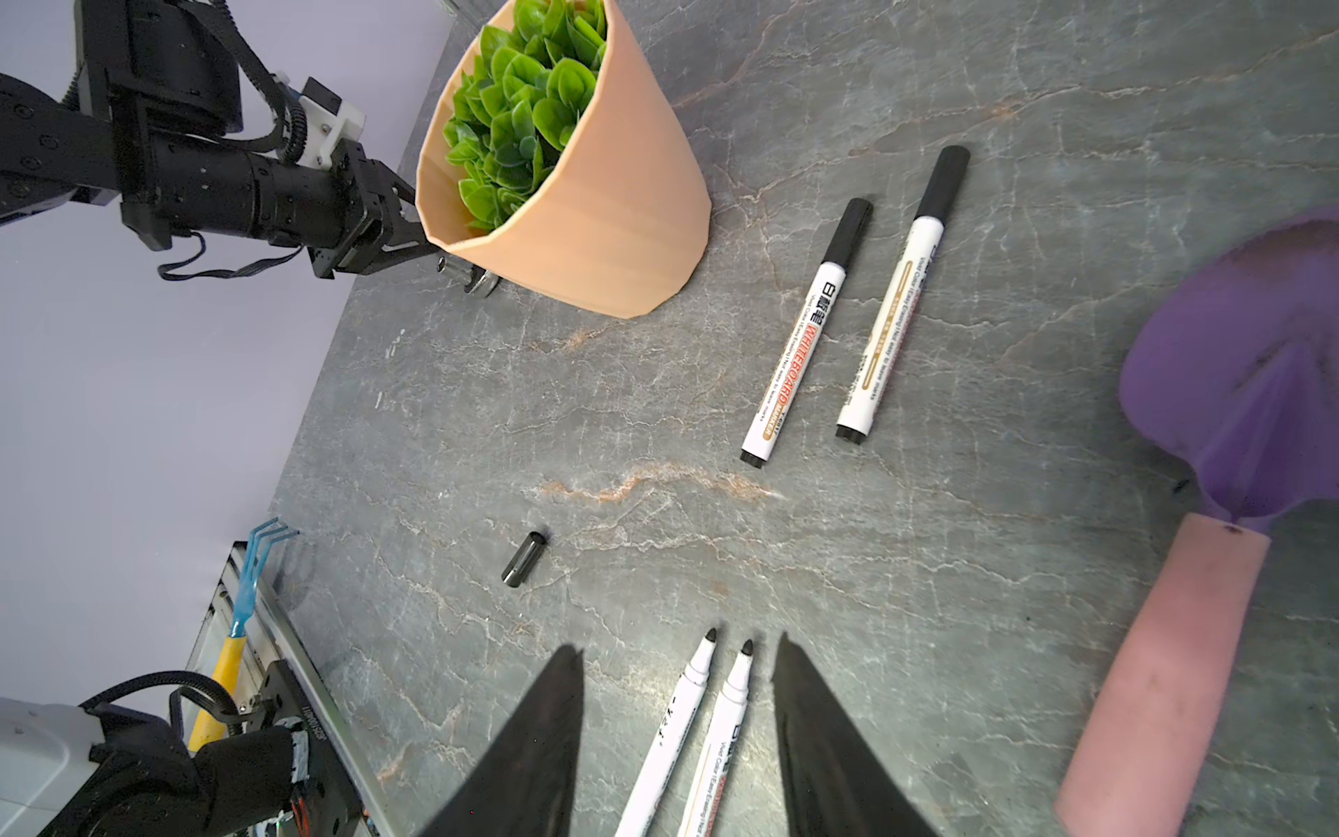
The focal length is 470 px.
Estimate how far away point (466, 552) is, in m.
0.354
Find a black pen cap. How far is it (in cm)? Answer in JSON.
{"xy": [853, 222], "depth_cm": 23.8}
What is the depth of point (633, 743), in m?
0.248
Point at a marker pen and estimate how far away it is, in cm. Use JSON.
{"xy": [946, 178], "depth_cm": 21.7}
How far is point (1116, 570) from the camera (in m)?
0.166
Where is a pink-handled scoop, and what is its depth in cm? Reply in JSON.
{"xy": [1229, 376], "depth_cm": 14.5}
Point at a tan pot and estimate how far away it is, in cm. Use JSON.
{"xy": [602, 242], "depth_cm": 22.3}
